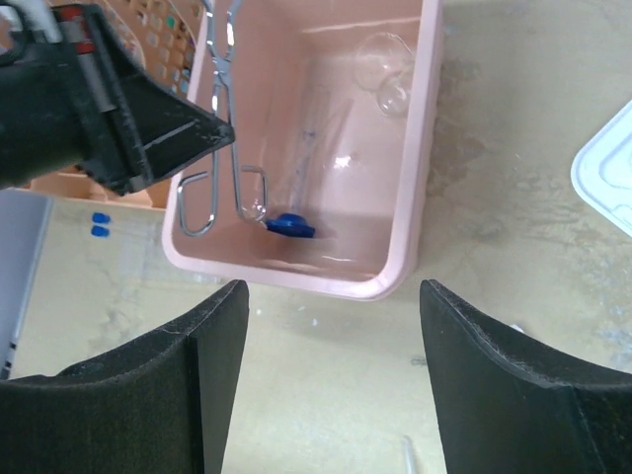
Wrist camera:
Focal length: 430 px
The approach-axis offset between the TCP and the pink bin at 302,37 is 390 millimetres.
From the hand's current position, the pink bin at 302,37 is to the left.
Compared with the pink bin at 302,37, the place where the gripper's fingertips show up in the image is lower.
